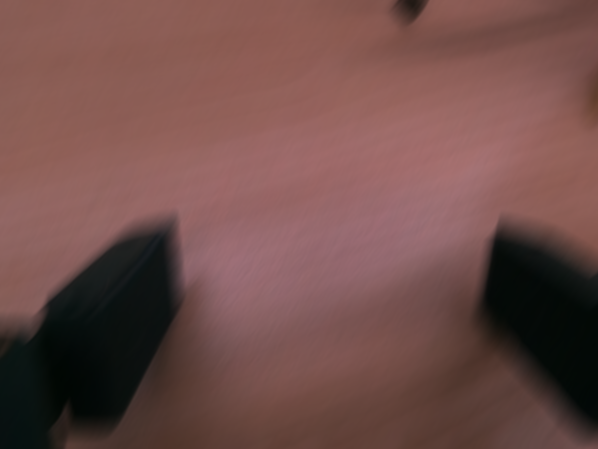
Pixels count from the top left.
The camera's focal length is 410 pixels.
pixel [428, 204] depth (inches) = 4.7
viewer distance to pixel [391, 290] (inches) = 4.2
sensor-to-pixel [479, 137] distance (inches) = 5.2
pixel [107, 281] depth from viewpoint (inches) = 2.6
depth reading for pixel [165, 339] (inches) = 3.9
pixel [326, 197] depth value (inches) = 4.7
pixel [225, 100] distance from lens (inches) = 5.3
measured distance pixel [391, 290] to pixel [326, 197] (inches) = 1.3
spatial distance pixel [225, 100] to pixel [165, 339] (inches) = 3.1
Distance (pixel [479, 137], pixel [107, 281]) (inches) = 4.6
